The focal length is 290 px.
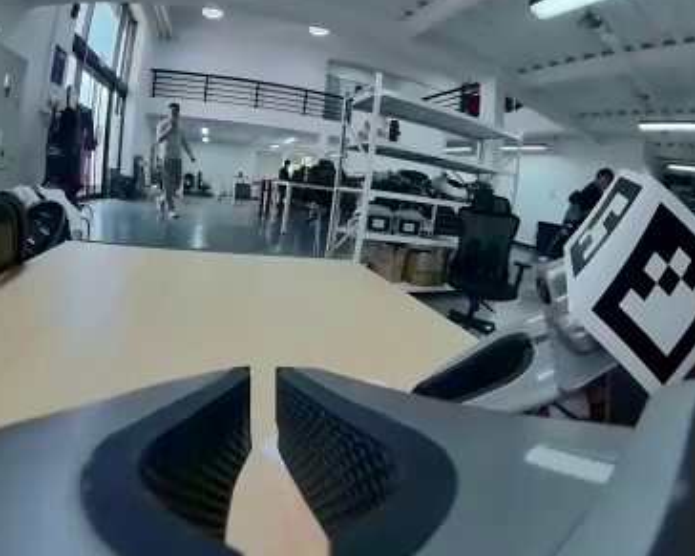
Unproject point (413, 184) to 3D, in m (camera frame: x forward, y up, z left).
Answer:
(2.575, 0.823, -0.617)

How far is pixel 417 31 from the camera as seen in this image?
7.459 feet

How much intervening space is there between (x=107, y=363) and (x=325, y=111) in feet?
16.451

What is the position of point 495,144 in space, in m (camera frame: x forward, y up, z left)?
(3.166, 1.481, -1.807)

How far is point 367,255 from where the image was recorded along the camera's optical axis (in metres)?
2.976

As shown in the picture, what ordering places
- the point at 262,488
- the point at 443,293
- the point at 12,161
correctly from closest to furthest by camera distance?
the point at 262,488 < the point at 12,161 < the point at 443,293

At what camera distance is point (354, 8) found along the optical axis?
208.4 cm

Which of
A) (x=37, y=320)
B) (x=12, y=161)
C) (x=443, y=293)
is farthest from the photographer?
(x=443, y=293)

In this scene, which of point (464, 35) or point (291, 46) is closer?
point (464, 35)

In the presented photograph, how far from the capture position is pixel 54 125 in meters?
1.450

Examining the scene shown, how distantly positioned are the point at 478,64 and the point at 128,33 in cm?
552.4

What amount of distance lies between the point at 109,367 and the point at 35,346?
11.9 centimetres

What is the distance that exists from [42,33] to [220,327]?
3.479 meters

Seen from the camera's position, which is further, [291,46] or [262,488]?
[291,46]

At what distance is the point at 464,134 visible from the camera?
302.8cm

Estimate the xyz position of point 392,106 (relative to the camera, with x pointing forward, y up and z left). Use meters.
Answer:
(2.321, 1.478, -0.461)

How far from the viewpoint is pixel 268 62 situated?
368.5cm

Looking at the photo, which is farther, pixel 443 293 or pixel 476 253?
pixel 443 293

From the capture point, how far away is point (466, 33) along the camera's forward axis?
2.390m

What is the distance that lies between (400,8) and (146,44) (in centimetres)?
412.2

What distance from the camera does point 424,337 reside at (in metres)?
0.568

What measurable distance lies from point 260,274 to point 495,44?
3.607 m

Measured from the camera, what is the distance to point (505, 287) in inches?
82.91
